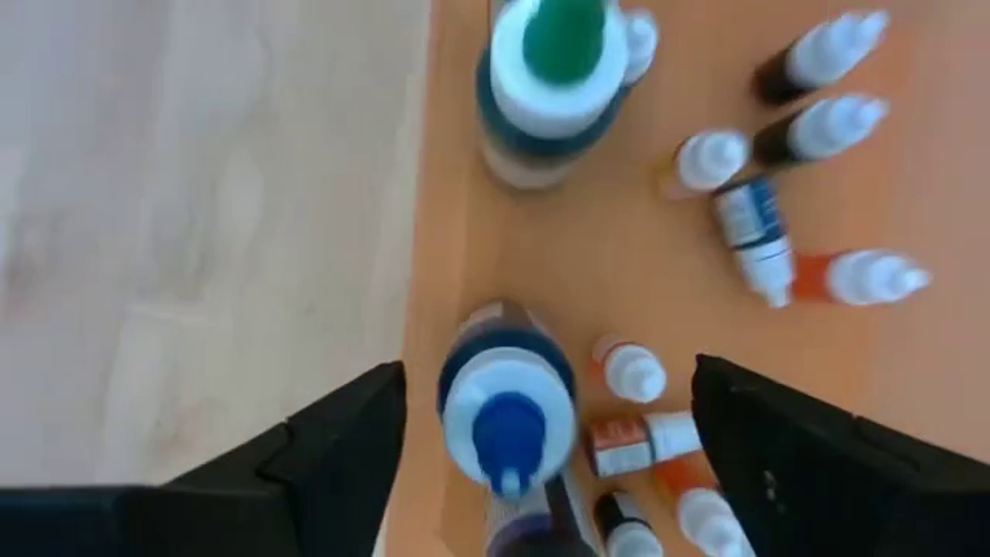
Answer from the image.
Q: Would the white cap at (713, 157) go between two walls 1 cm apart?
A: No.
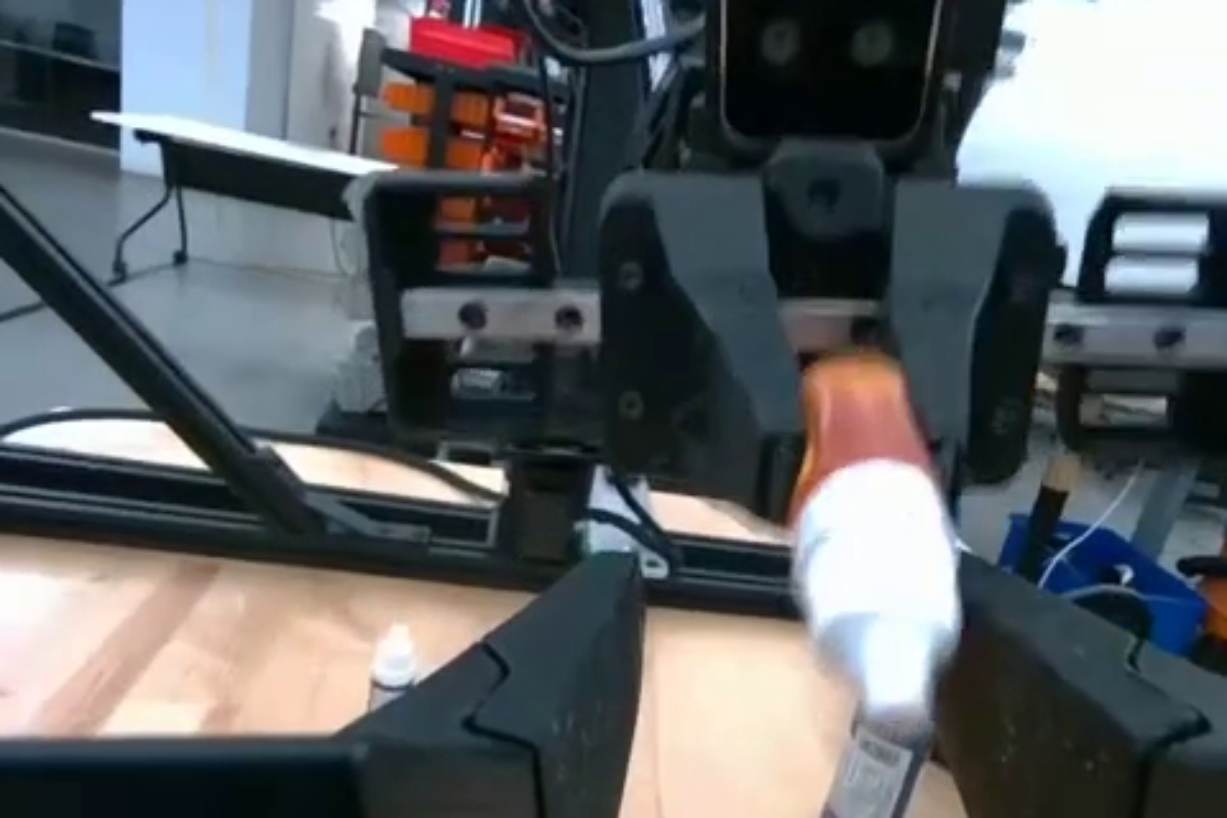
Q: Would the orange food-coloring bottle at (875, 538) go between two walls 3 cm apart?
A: Yes.
